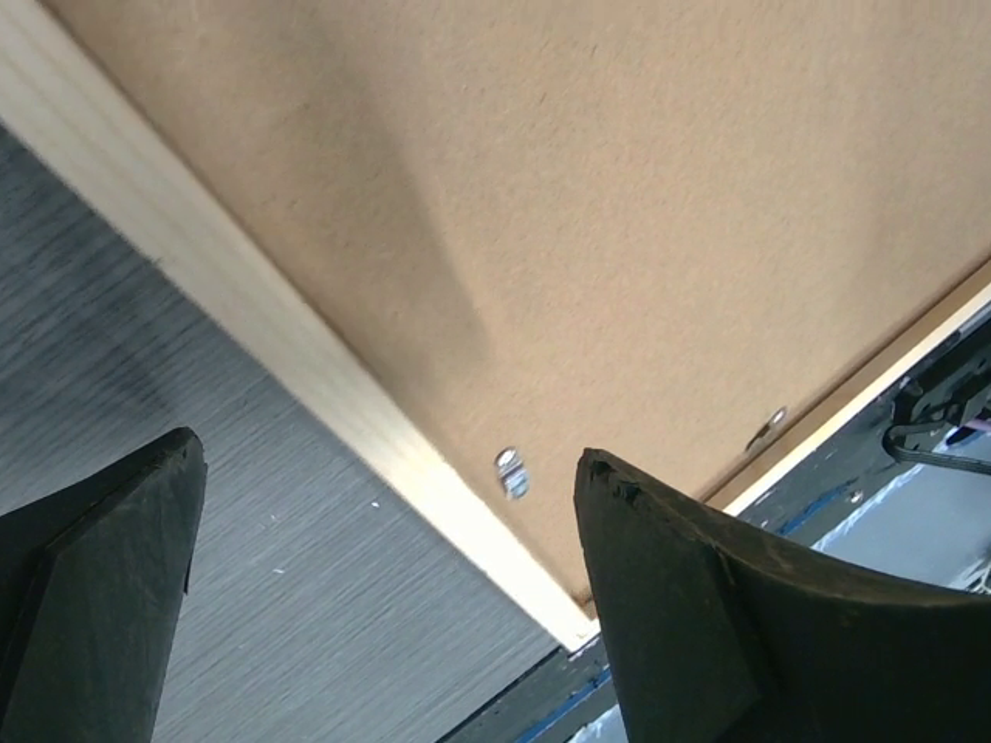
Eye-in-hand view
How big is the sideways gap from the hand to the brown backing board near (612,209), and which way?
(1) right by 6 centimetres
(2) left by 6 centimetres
1

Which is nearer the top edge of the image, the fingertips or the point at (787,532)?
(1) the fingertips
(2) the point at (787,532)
1

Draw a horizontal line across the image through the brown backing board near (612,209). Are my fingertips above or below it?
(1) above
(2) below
2

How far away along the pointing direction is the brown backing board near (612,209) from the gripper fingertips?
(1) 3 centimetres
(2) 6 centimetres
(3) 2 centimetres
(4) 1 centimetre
2

